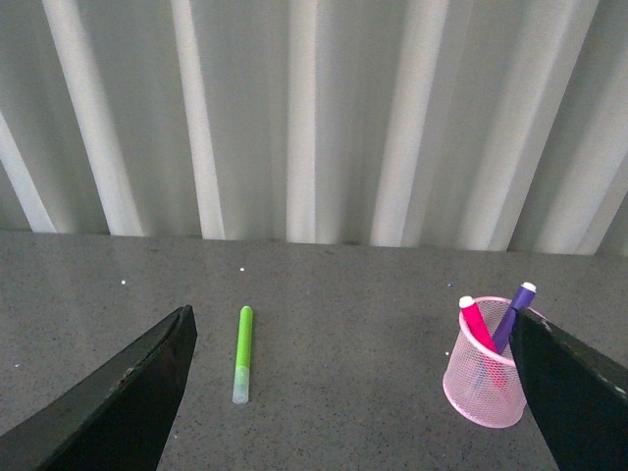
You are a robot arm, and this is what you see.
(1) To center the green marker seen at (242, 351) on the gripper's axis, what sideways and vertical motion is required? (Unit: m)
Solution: 0.089 meters to the left; 0.260 meters down.
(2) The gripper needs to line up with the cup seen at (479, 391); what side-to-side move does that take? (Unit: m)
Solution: 0.150 meters to the right.
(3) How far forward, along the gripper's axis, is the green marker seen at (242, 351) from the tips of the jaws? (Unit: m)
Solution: 0.244 meters.
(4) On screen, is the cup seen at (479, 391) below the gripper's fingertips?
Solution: Yes.
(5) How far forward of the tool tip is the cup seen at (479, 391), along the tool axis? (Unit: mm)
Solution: 174 millimeters.
